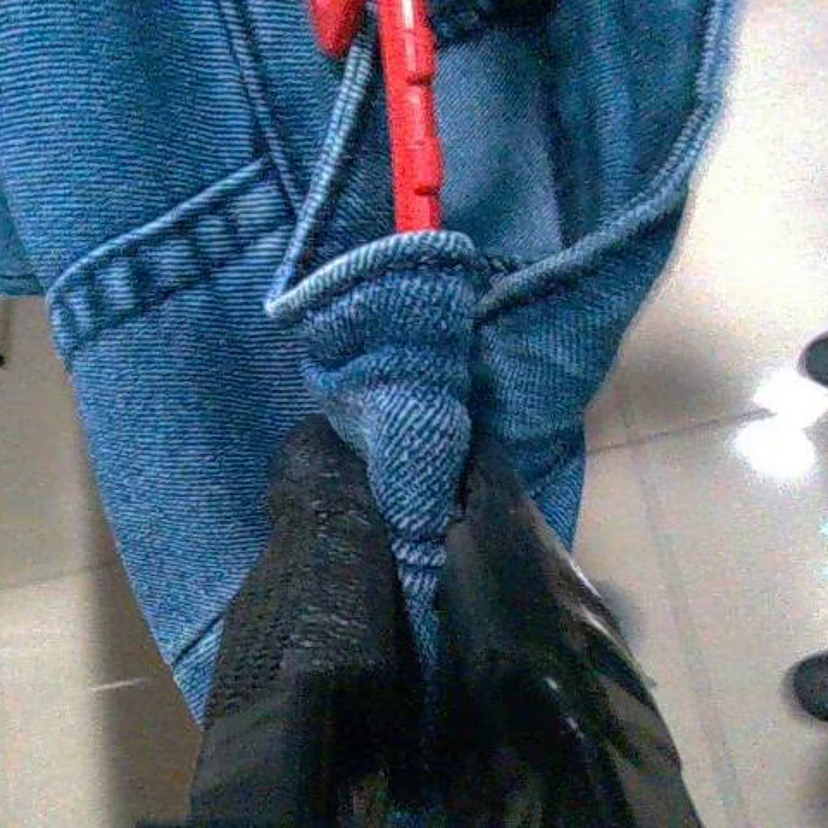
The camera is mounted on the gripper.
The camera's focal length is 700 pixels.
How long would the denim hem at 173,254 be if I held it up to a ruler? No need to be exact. Approximately 43 mm.
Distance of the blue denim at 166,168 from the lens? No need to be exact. Approximately 111 mm.
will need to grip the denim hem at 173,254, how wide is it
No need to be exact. Approximately 12 mm.
